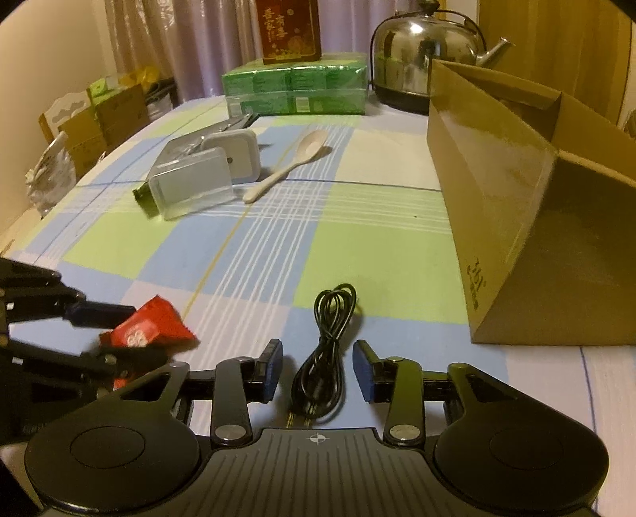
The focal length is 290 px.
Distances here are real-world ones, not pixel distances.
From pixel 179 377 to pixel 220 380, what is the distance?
0.043 ft

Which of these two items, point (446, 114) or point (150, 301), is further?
point (446, 114)

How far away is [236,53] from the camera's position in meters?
1.144

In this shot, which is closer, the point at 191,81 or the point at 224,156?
the point at 224,156

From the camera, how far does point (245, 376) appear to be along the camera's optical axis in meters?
0.098

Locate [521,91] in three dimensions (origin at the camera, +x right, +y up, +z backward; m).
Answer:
(0.277, 0.249, -0.273)

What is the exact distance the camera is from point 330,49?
1.144 meters

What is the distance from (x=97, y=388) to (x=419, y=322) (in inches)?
7.30

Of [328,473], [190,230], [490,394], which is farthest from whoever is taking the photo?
[190,230]

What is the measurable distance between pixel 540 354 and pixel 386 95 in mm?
520

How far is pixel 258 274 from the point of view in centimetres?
21.9

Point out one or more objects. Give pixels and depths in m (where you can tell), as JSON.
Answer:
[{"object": "coiled black cable", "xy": [334, 310]}, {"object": "steel kettle", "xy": [425, 52], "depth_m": 0.399}]

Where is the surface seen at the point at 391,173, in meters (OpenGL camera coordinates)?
(0.084, 0.113, -0.314)

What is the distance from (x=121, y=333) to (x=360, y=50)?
4.924ft

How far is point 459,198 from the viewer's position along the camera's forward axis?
0.710 feet

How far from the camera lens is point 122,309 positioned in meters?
0.168

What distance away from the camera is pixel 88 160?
2.957 ft

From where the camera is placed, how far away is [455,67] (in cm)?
28.3
